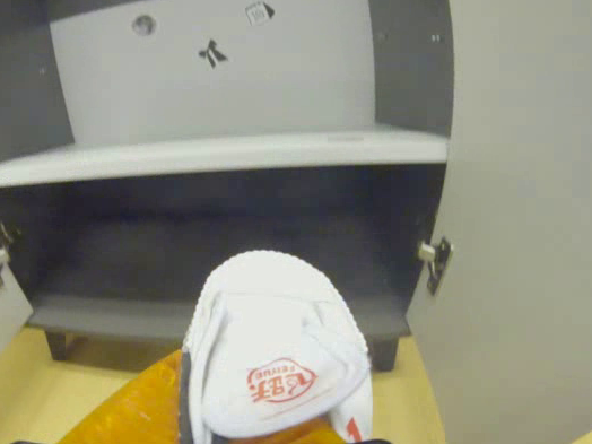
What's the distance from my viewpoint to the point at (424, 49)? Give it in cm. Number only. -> 31.0
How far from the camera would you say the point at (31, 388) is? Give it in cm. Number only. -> 35.4
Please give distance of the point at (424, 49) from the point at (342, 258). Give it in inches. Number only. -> 12.2
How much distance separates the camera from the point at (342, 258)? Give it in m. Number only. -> 0.487
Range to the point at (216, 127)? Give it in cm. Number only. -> 52.2
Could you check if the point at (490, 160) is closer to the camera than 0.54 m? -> Yep
